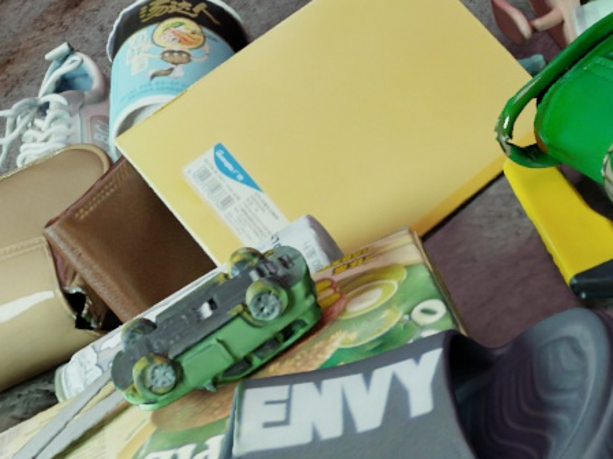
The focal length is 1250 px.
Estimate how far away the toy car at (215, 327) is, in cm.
50.9
